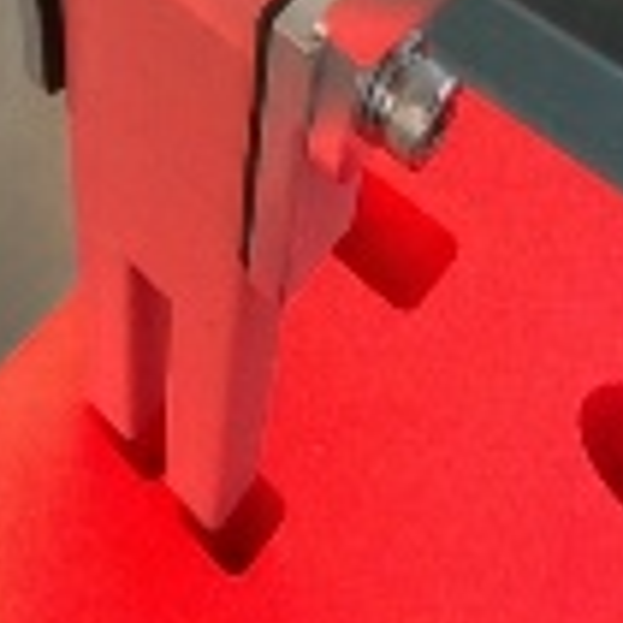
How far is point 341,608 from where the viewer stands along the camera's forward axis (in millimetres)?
190

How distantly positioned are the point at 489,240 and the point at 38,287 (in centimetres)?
13.4

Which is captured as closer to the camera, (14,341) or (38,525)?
(38,525)

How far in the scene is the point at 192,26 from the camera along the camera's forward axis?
119 mm

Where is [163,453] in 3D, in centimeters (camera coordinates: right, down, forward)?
(-3.4, 2.5, 21.0)

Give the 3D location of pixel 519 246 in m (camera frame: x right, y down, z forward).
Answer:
(0.049, -0.012, 0.239)

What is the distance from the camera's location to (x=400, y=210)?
247 millimetres

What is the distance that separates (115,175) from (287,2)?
0.047m

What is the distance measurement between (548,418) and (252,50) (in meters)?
0.124

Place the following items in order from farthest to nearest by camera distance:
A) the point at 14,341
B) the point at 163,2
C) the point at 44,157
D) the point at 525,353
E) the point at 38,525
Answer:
the point at 44,157
the point at 14,341
the point at 525,353
the point at 38,525
the point at 163,2

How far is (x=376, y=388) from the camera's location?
0.215 metres

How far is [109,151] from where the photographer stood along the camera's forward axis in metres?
0.145

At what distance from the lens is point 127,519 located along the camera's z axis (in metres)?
0.194

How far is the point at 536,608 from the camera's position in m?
0.194

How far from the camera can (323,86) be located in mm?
110

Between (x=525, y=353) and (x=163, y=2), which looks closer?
(x=163, y=2)

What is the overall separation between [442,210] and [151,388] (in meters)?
0.087

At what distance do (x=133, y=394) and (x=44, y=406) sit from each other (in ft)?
0.090

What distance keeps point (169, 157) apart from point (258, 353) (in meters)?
0.035

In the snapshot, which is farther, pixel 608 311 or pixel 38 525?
pixel 608 311

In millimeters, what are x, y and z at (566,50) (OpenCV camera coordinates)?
(87, -69, 348)

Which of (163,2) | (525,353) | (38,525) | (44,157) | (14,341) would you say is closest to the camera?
(163,2)

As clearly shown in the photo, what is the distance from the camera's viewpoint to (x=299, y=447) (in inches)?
8.12
